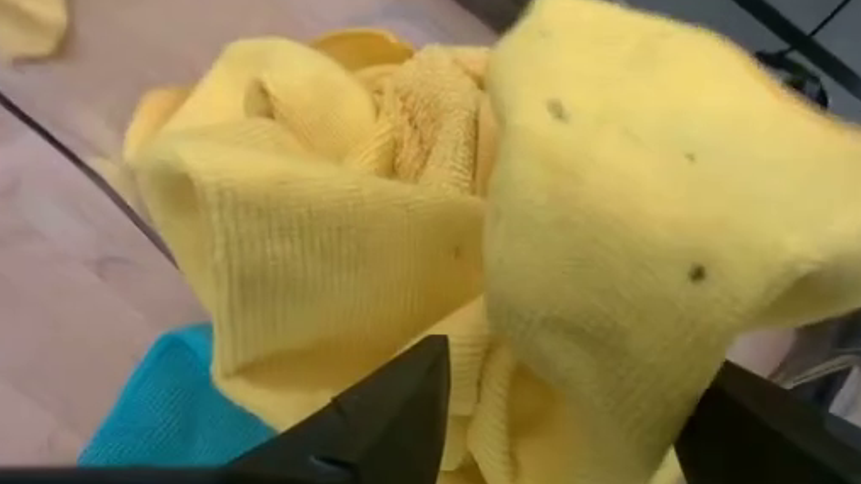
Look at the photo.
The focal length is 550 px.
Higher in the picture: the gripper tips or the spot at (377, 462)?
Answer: In the picture, the gripper tips appear higher than the spot at (377, 462).
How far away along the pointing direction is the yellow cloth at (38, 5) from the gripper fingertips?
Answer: 6.1 inches more.
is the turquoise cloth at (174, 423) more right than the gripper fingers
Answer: No.
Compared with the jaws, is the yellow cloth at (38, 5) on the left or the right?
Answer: Going by the photo, left.
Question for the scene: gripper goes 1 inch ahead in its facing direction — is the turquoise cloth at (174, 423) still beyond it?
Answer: Yes.
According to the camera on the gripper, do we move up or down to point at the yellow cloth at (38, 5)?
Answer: In the picture, up.
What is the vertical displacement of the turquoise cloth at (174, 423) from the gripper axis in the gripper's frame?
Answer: A correction of 2.8 inches down.
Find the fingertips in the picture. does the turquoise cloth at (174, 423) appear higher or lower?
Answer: The turquoise cloth at (174, 423) is lower in the picture.
